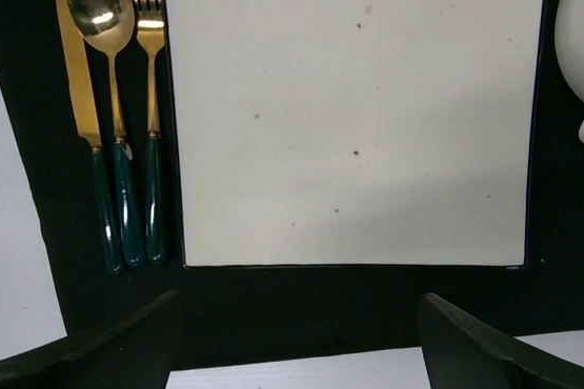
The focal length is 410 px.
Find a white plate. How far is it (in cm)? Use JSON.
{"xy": [287, 89], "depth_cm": 24.7}
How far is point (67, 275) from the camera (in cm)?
29.0
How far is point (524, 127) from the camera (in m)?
0.238
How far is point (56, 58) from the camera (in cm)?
25.9
